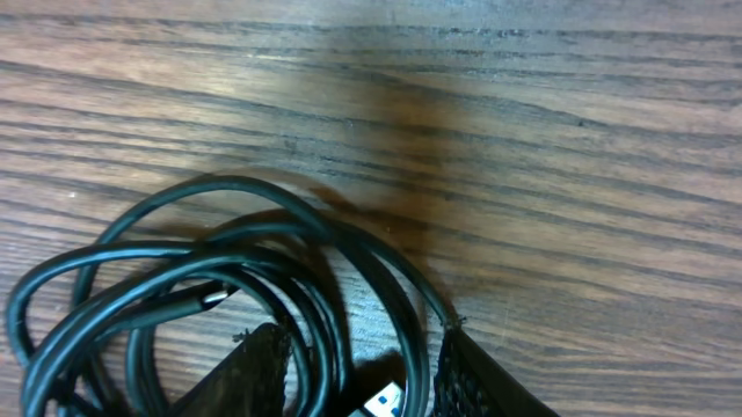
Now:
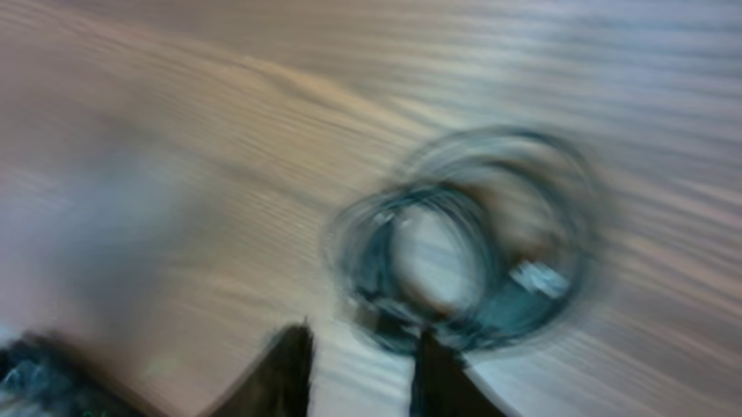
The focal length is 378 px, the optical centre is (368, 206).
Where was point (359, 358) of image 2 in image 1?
out of view
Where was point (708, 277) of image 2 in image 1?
[515, 233]
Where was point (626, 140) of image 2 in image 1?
[336, 29]
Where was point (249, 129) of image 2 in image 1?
out of view
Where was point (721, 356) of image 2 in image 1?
[559, 345]
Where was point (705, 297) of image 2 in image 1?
[519, 265]
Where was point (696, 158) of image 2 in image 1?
[445, 38]
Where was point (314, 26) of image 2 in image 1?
out of view
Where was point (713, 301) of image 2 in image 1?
[530, 269]
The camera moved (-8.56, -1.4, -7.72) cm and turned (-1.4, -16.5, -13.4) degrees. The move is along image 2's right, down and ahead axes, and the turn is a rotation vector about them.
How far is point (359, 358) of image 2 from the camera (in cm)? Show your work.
Match in image 1: out of view, so can't triangulate
Estimated depth ~ 25.6 cm
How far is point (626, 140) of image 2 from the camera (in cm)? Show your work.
Match in image 1: (336, 29)
Lens distortion: small
With the camera's turn undone = (336, 29) rotated by (1.4, 16.5, 13.4) degrees = (491, 22)
Parallax in x = 491 - 626 = -135 px
Pixels from centre = 491 - 368 = 123 px
Depth = (focal length * move right - pixels from centre * move ahead) / parallax = (378 * (-8.56) - 123 * (-7.72)) / (-135) = (-3235.68 - (-949.56)) / (-135) = -2286.12 / (-135) = 16.9 cm
